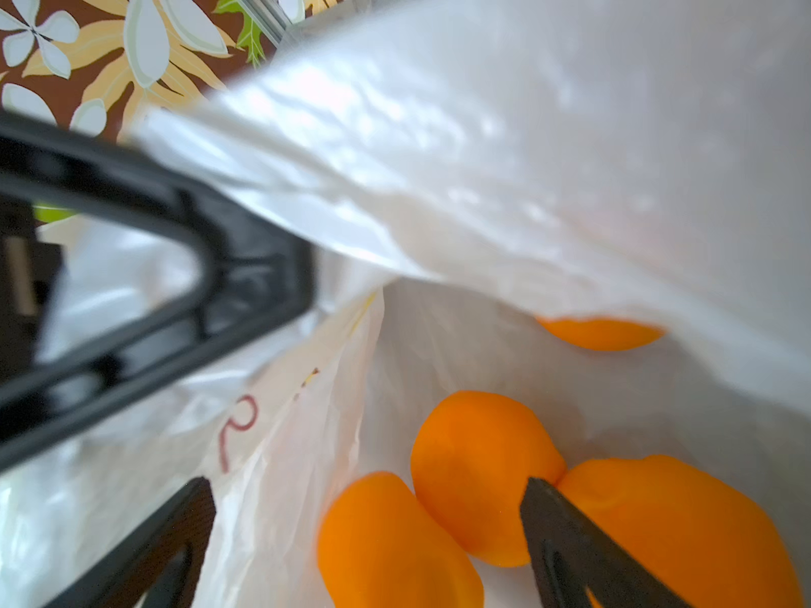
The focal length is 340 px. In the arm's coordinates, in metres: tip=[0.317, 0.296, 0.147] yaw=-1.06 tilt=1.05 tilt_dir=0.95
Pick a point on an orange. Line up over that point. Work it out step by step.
Orange: at (483, 446)
Going straight down, the gripper lands at: (473, 491)
Offset right in the picture: about 0.007 m
Offset up in the picture: about 0.018 m
Picture right, in the arm's axes = (cos(yaw), sin(yaw)) = (cos(-1.06), sin(-1.06)) = (0.489, -0.872)
Picture up, in the arm's axes = (-sin(yaw), cos(yaw)) = (0.872, 0.489)
Move = offset right * picture right + offset up * picture up = 0.007 * (0.489, -0.872) + 0.018 * (0.872, 0.489) = (0.019, 0.003) m
Target = tip + move = (0.317, 0.296) + (0.019, 0.003) = (0.336, 0.299) m
Length of the move = sqrt(0.019^2 + 0.003^2) = 0.019 m
Lined up to begin with (within 0.02 m)? 0.019 < 0.02, so yes
